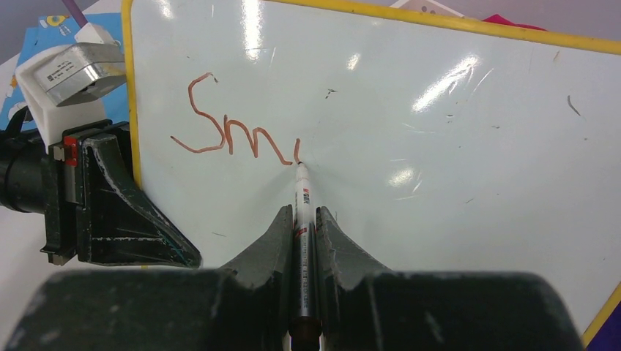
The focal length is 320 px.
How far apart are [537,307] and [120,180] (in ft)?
0.810

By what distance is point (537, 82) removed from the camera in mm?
168

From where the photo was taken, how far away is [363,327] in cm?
4.2

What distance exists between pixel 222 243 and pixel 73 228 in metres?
0.105

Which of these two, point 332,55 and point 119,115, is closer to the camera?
point 332,55

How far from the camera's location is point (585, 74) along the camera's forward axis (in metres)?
0.163

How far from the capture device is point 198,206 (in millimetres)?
242

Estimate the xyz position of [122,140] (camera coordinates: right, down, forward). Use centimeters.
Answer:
(-14.1, -2.7, 23.9)

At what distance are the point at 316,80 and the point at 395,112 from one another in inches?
1.99

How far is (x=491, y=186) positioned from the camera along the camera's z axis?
0.633 feet

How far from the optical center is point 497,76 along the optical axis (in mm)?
170

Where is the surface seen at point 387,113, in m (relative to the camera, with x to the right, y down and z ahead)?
(0.047, -0.037, 0.188)

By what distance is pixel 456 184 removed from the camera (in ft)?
0.646

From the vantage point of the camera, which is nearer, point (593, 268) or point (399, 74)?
point (399, 74)

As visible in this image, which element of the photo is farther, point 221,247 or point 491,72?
point 221,247

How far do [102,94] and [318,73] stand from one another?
164 millimetres

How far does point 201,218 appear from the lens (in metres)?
0.246

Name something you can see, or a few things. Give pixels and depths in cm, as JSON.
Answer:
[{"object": "marker", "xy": [302, 194], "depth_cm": 15.2}]
